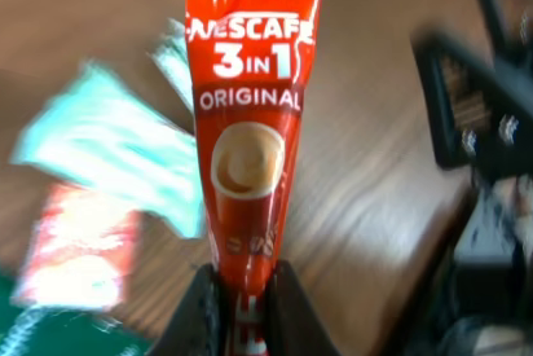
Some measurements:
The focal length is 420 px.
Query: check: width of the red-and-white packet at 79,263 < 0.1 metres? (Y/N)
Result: Y
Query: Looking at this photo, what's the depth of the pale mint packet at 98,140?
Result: 0.293 metres
